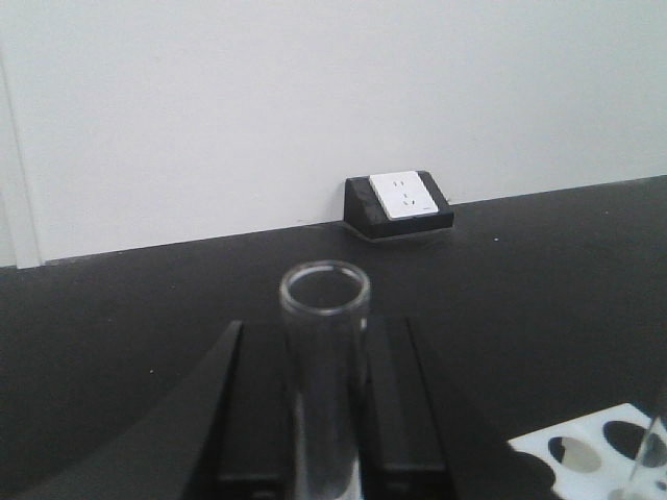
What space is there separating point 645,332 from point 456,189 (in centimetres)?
40.9

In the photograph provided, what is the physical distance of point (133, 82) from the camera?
24.27 inches

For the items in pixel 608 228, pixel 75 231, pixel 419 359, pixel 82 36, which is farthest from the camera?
pixel 608 228

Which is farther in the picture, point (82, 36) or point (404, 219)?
point (404, 219)

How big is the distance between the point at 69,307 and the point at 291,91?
1.261 feet

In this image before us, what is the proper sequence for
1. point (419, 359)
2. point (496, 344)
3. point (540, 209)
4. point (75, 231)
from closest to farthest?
point (419, 359) < point (496, 344) < point (75, 231) < point (540, 209)

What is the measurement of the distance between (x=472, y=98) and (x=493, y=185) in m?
0.170

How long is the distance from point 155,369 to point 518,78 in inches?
28.27

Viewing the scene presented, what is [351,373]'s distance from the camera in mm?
92

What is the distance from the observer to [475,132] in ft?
2.811

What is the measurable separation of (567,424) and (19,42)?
613 millimetres

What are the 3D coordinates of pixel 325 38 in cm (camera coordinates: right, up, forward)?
(0.4, 25.6, 69.5)

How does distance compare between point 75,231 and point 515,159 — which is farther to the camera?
point 515,159

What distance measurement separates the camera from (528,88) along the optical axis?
2.852ft

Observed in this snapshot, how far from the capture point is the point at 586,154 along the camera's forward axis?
38.67 inches

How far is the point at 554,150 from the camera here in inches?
37.23

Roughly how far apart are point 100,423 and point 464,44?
69.7cm

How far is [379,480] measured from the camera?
0.076 metres

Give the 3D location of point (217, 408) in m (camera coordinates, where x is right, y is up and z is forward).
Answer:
(-0.017, -0.029, 0.082)

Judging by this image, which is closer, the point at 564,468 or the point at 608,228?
the point at 564,468

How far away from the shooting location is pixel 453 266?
26.07 inches

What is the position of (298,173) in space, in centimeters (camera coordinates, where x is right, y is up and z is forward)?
(-3.5, 7.9, 75.0)

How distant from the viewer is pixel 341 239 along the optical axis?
736mm
